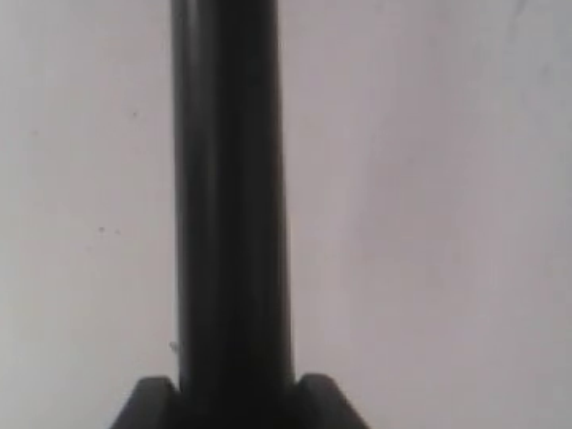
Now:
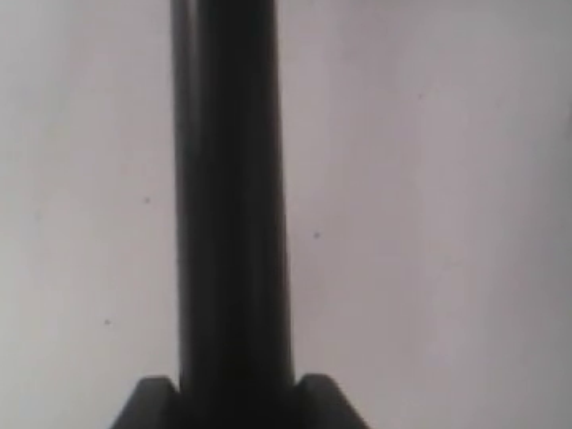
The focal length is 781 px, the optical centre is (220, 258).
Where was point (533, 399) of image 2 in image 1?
[489, 289]
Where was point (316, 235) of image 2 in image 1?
[295, 148]
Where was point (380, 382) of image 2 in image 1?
[354, 280]
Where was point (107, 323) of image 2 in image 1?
[108, 236]
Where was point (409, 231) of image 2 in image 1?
[377, 140]
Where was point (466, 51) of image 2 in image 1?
out of view
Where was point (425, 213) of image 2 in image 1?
[391, 124]
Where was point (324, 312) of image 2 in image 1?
[303, 218]
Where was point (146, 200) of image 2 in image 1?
[141, 122]
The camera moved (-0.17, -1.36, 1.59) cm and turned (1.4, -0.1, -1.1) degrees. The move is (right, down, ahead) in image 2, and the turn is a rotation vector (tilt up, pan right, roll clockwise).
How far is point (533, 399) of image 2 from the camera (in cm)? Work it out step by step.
In image 1: (489, 289)
Lens distortion: small
With the camera's turn undone = (489, 289) rotated by (-1.4, 0.1, 1.1) degrees = (490, 313)
Disparity in y = 313 - 399 = -86 px
Pixels from centre = 313 - 258 = 55 px
Depth = (focal length * move down - pixels from centre * move ahead) / disparity = (781 * (-1.36) - 55 * 1.59) / (-86) = (-1062.16 - 87.45) / (-86) = -1149.61 / (-86) = 13.4 cm
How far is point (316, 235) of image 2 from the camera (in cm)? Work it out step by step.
In image 1: (295, 148)
Lens distortion: small
With the camera's turn undone = (295, 148) rotated by (-1.4, 0.1, 1.1) degrees = (298, 169)
Disparity in y = 169 - 235 = -66 px
Pixels from centre = 169 - 258 = -89 px
Depth = (focal length * move down - pixels from centre * move ahead) / disparity = (781 * (-1.36) - (-89) * 1.59) / (-66) = (-1062.16 - (-141.51)) / (-66) = -920.65 / (-66) = 13.9 cm
